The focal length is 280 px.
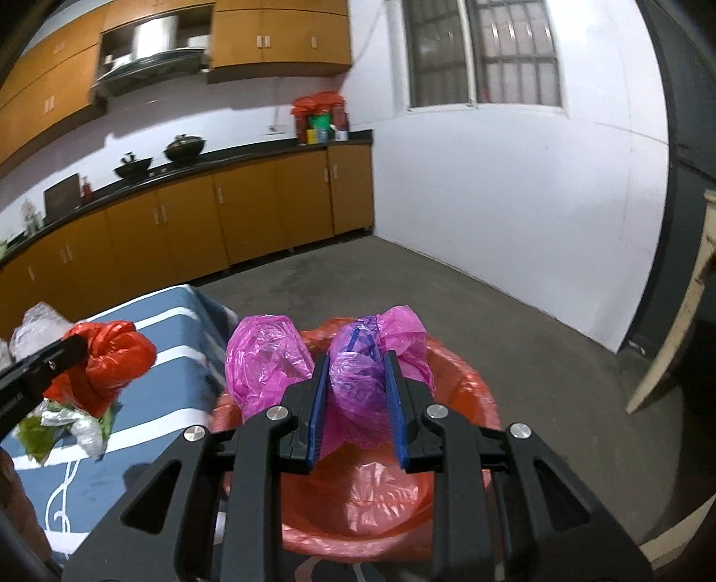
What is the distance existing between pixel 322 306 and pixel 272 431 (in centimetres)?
127.3

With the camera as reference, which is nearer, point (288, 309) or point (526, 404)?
point (526, 404)

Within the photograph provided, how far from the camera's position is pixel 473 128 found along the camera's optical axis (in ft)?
3.762

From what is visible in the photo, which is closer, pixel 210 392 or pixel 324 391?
pixel 324 391

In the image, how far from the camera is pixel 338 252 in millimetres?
1939

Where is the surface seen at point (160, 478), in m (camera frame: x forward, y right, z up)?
(0.044, -0.050, -0.047)

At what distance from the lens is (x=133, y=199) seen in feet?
3.764

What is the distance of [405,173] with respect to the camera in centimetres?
168.2

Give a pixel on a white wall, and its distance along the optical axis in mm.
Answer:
[515, 202], 1109 mm

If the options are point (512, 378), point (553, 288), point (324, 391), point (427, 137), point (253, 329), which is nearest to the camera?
point (324, 391)

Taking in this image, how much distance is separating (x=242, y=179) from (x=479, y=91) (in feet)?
4.869

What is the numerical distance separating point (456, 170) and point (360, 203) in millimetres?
852

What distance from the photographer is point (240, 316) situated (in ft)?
4.210

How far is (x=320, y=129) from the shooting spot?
6.139 feet

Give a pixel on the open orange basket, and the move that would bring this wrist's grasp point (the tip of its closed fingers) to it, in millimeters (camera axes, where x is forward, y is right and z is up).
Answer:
[475,394], offset (113, 113, -64)

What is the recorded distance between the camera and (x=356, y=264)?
5.686ft

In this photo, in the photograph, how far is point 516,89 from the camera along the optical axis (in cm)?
99.8

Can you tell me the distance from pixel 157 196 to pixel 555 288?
2.167 metres

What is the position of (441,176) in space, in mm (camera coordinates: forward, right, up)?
(1451, 478, 666)
